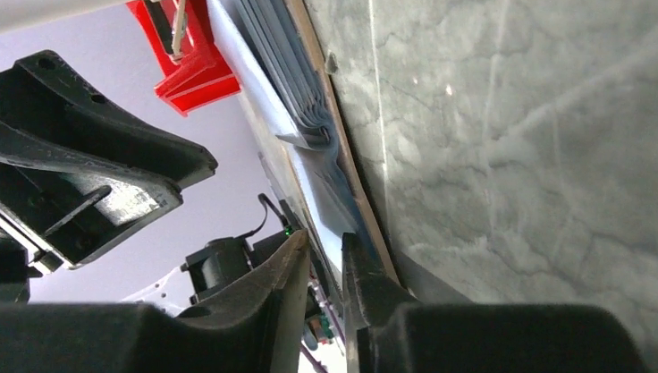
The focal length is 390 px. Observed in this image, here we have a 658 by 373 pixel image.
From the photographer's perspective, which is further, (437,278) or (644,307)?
(437,278)

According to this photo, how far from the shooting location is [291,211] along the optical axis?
1.862ft

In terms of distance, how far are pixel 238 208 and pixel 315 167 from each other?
695 mm

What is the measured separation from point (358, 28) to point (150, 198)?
0.133 meters

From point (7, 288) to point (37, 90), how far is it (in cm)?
15.9

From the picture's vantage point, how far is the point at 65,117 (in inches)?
8.43

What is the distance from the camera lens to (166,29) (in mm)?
314

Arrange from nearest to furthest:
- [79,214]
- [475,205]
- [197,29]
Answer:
[475,205]
[79,214]
[197,29]

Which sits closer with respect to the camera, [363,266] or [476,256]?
[476,256]

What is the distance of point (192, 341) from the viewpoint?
0.136 ft

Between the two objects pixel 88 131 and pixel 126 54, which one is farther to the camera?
pixel 126 54

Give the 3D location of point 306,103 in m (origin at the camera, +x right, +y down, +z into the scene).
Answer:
(-0.007, -0.026, 0.123)

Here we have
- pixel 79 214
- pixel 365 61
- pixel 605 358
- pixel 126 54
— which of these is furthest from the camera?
pixel 126 54

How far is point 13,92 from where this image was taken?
0.680 ft

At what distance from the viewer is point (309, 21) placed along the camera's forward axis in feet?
0.369

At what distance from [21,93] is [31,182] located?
0.169ft

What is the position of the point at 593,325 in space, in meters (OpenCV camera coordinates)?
(0.022, 0.012, 0.032)

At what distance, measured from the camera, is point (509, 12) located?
1.71 inches

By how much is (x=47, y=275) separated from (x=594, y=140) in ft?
2.905

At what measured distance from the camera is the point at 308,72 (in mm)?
116

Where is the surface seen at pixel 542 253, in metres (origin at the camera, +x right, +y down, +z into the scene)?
(0.031, 0.010, 0.055)

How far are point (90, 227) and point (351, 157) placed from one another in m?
0.157

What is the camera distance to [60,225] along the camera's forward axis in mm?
193
